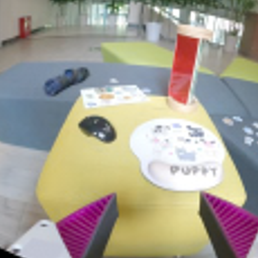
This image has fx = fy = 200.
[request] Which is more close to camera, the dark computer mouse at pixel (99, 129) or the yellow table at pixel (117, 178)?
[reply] the yellow table
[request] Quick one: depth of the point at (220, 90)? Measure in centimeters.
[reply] ~87.4 cm
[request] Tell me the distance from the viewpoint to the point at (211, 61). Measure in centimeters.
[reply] ~291.4 cm
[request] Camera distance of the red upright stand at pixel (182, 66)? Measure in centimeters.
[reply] ~52.3 cm
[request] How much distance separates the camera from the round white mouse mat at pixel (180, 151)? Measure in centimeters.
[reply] ~42.6 cm
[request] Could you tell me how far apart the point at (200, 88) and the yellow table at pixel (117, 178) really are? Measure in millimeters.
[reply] ~682 mm
